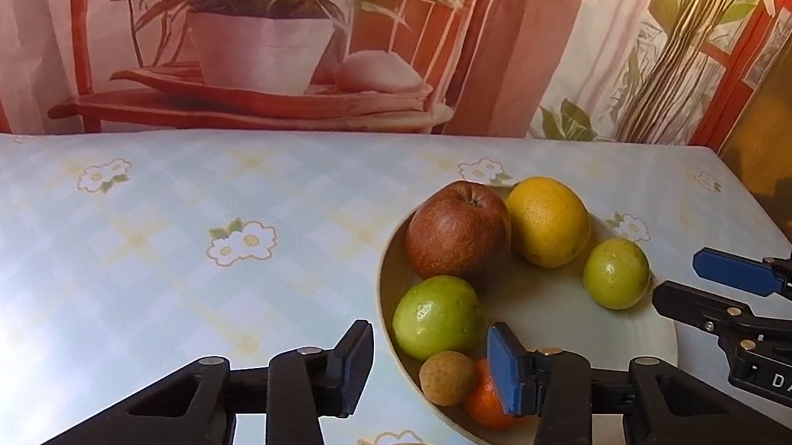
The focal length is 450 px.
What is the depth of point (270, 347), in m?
0.223
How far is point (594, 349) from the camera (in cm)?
26.2
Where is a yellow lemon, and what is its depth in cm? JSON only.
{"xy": [548, 216], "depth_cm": 27.1}
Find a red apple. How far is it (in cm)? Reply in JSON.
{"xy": [458, 232], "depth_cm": 23.5}
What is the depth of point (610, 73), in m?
0.502
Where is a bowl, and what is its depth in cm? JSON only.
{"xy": [548, 308], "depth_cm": 27.7}
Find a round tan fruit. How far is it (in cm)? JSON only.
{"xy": [448, 375], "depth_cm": 19.2}
